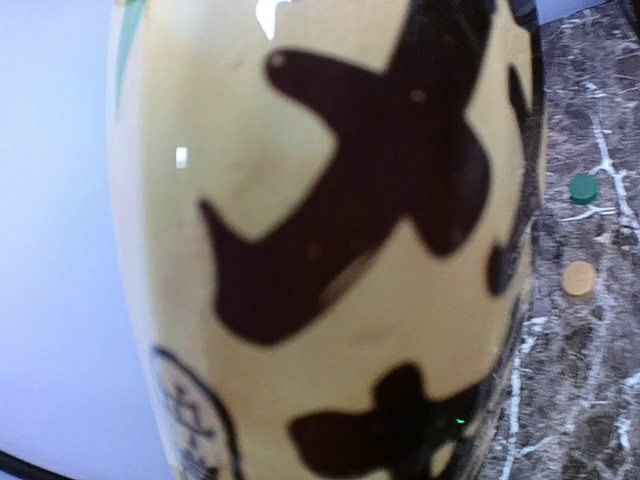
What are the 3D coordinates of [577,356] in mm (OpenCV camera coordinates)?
(254, 110, 247)

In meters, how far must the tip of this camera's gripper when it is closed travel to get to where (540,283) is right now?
0.34

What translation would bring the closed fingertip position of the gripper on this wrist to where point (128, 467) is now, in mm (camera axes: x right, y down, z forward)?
(-359, 386, 407)

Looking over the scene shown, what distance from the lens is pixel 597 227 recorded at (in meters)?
0.29

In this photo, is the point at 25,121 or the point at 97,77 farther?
the point at 97,77

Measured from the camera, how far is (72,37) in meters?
0.48

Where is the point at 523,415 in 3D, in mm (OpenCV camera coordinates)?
(205, 169, 259)

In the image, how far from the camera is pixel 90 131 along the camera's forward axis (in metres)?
0.52

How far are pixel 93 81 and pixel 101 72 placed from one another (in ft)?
0.09

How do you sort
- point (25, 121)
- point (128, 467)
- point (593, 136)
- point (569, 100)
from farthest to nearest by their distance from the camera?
point (128, 467) → point (25, 121) → point (569, 100) → point (593, 136)

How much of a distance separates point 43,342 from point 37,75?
0.49m

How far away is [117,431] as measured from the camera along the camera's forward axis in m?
0.50

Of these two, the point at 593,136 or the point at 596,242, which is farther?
the point at 593,136

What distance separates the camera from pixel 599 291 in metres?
0.26

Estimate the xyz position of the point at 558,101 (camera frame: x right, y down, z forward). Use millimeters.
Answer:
(377, -213, 399)

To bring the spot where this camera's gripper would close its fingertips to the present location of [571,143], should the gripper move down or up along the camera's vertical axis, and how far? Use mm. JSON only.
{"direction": "up", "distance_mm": 185}

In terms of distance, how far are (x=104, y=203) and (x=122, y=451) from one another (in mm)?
471

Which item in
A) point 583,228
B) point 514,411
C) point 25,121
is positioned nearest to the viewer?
point 514,411

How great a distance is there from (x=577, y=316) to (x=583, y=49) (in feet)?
1.52

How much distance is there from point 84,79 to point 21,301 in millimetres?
426

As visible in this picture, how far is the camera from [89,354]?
0.50 metres

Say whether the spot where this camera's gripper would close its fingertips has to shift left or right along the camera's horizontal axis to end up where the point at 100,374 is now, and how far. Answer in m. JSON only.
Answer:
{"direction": "left", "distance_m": 0.382}

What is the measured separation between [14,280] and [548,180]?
0.82 metres

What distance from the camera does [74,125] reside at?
0.50 meters

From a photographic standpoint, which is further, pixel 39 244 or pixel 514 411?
pixel 39 244

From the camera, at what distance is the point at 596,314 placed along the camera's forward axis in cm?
25.0

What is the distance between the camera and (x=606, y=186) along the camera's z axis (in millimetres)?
294
